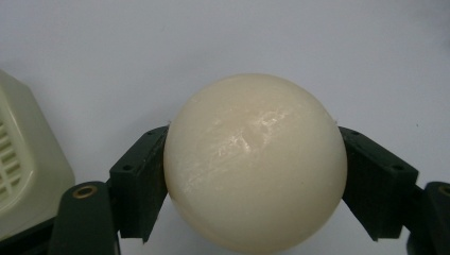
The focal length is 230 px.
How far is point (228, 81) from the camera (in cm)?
8.4
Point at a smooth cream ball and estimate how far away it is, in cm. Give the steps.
Location: (255, 156)
Endpoints: (182, 110), (328, 217)
Size in pixels = sqrt((328 - 182)^2 + (217 - 110)^2) = 181 px
Real size: about 6.0 cm
Depth = focal length * real size / size in pixels = 230 * 6.0 / 181 = 7.6 cm
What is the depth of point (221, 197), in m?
0.068
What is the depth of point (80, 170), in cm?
15.4
